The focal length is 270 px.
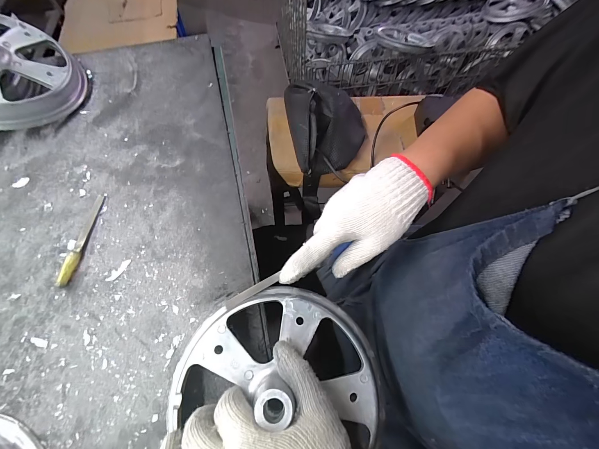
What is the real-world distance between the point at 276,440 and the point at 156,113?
0.465 m

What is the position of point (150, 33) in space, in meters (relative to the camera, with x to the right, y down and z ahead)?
(-0.677, -0.868, 1.203)

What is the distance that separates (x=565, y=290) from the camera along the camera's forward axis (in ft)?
0.607

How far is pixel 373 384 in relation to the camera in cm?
25.8

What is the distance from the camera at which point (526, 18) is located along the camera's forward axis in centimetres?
100.3

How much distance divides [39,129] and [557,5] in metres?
1.639

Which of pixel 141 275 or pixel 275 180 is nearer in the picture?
pixel 141 275

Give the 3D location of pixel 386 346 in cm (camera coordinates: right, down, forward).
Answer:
(11.1, 15.6, 33.9)

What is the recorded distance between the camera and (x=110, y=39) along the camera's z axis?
4.097ft

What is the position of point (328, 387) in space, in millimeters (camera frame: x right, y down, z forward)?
(27, 156, 255)

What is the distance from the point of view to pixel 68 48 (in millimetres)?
1318

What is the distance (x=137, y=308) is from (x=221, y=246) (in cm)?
11.7

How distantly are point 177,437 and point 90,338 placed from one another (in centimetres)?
15.7

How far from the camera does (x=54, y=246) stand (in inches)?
13.26

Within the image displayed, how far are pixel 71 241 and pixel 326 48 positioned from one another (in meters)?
1.042

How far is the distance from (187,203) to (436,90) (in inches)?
44.58

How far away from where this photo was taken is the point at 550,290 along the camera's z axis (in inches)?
7.56

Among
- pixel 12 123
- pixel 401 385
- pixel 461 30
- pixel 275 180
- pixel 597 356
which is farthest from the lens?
pixel 461 30

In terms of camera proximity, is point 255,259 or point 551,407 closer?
point 551,407

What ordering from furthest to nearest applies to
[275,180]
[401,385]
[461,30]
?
[461,30] > [275,180] > [401,385]

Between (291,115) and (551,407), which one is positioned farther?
(291,115)

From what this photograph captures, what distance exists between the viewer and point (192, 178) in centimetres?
38.4

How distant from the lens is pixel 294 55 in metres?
1.230
